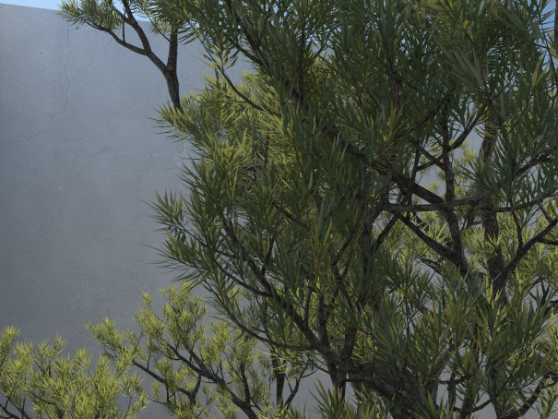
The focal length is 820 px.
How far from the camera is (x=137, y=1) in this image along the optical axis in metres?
1.65

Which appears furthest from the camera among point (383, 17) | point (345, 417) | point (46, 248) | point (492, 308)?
point (46, 248)

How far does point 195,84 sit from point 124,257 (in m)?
1.06

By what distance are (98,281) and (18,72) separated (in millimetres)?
1169

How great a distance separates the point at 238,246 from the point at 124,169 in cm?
393

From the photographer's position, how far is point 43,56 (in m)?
4.41

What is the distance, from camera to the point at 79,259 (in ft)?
14.2

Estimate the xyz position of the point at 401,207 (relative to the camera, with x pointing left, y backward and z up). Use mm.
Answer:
(-90, -606, 1)

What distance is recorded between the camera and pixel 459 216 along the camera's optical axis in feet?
8.67

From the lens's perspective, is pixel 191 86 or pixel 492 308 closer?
pixel 492 308

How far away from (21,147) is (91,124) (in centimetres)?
39

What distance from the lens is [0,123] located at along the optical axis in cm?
429

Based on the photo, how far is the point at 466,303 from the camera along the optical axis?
66 centimetres

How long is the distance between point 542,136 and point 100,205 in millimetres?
4009

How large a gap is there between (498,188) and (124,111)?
13.5 feet

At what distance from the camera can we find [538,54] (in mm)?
532

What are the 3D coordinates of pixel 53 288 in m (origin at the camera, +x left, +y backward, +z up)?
(1.20, -4.26, -0.42)

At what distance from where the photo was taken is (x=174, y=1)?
62 cm

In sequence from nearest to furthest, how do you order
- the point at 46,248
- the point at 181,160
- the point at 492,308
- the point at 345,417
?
the point at 345,417
the point at 492,308
the point at 46,248
the point at 181,160

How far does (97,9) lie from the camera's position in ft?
5.94

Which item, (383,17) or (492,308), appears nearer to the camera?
(383,17)

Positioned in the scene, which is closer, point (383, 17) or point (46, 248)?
point (383, 17)

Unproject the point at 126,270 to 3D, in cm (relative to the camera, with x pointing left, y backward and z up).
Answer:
(83, -440, -33)
